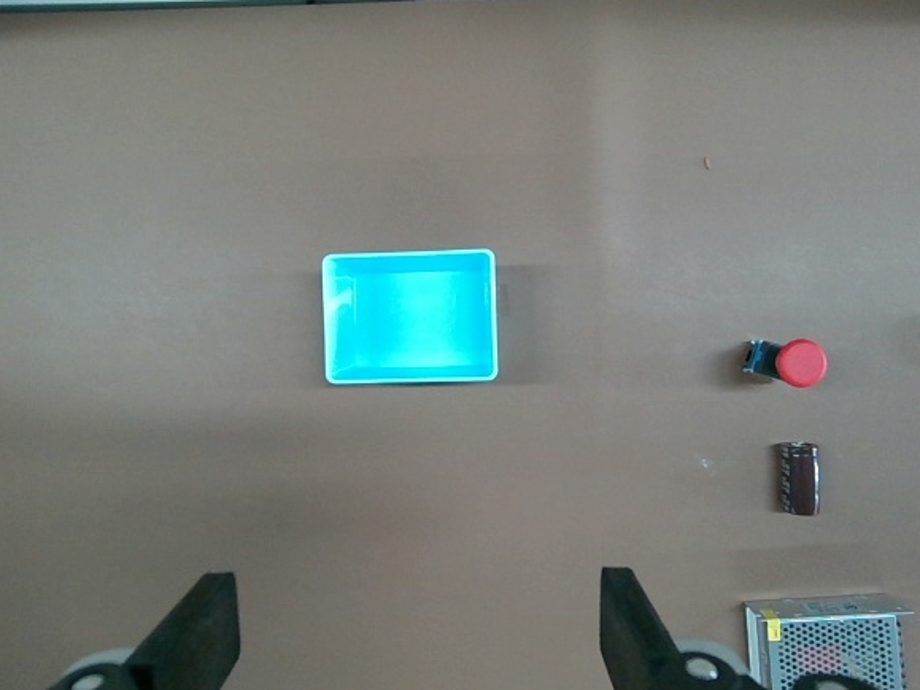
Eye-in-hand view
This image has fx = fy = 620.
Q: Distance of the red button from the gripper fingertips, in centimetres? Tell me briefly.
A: My estimate: 42.6 centimetres.
